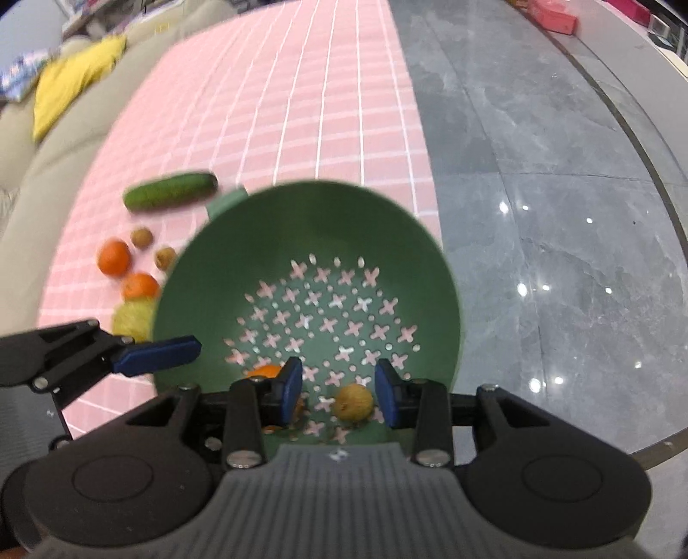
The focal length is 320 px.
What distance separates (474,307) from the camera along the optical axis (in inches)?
24.81

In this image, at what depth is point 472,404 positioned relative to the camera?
9.0cm

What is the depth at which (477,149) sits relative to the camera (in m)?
0.767

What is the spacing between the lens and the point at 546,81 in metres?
0.823

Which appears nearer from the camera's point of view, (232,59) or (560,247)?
(232,59)

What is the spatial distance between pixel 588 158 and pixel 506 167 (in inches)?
11.97

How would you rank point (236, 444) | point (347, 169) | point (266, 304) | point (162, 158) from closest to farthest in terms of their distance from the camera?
point (236, 444) → point (266, 304) → point (347, 169) → point (162, 158)

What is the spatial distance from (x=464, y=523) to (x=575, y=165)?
0.997 m

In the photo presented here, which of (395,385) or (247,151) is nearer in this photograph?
(395,385)

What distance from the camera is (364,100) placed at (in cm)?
34.4

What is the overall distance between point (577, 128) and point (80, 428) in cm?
135.1

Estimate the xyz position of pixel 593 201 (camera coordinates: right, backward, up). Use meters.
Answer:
(0.673, -0.638, 0.232)

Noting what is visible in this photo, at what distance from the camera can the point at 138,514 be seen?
3.4 cm

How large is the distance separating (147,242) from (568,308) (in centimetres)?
76.9

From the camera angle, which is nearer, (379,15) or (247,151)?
(247,151)

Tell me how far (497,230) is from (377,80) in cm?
46.8

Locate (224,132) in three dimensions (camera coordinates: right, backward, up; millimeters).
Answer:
(-155, -381, 211)

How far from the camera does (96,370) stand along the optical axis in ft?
0.409

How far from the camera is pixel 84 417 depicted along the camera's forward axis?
10.82 inches

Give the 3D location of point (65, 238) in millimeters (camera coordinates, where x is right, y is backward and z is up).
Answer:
(-483, -411, 89)

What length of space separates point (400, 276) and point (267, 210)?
10.7 cm

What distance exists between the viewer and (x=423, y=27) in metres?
1.081

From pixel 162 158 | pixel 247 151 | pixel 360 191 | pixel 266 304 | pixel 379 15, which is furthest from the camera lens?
pixel 379 15
